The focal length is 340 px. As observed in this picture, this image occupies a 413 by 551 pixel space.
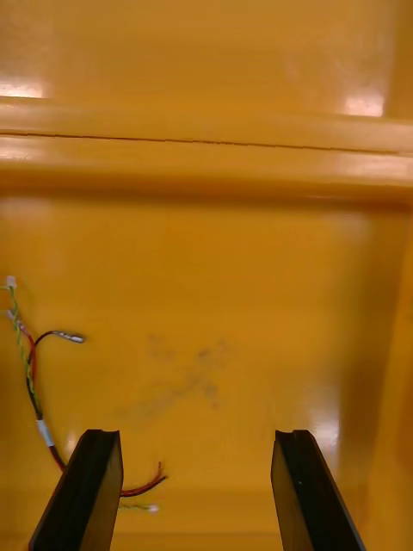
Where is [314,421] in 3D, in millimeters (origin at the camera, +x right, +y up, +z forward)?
(87, -110, 254)

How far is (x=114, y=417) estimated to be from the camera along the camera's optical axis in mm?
245

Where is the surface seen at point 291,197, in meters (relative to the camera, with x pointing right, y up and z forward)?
(0.060, 0.051, 0.222)

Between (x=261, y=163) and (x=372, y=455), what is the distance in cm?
24.3

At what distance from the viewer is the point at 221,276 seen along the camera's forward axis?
230mm

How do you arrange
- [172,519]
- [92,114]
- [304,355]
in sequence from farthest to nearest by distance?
[172,519] > [304,355] > [92,114]

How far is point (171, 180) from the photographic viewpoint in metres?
0.16

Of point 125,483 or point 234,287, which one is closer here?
point 234,287

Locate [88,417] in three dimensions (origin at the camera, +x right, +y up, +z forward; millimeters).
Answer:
(-80, -103, 244)

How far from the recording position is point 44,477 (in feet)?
0.83

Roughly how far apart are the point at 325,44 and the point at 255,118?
102mm

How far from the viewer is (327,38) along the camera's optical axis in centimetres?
20.4

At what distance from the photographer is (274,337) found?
240 millimetres

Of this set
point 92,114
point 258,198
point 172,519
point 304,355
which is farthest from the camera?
point 172,519

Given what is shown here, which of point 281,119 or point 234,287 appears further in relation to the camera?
point 234,287

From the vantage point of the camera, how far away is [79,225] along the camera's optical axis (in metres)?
0.22

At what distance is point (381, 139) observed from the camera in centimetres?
15.5

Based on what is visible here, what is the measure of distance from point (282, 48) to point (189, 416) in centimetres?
25.2

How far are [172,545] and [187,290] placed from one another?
20.3 centimetres

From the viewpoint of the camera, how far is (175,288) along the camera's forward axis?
0.23m

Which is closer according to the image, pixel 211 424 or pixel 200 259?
pixel 200 259

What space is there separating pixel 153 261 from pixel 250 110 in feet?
0.37
